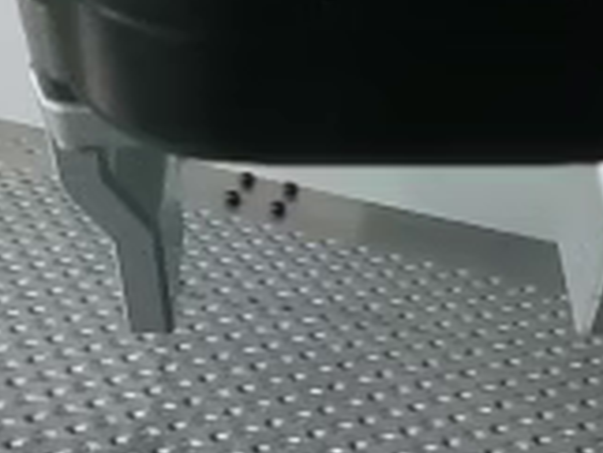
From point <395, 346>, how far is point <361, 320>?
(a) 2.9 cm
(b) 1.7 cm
(a)
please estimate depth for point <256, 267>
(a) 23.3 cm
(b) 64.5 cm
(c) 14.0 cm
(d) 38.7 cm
(b)
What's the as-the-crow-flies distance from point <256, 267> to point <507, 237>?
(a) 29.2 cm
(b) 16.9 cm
(b)
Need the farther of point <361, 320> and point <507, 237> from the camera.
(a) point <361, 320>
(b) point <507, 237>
(b)
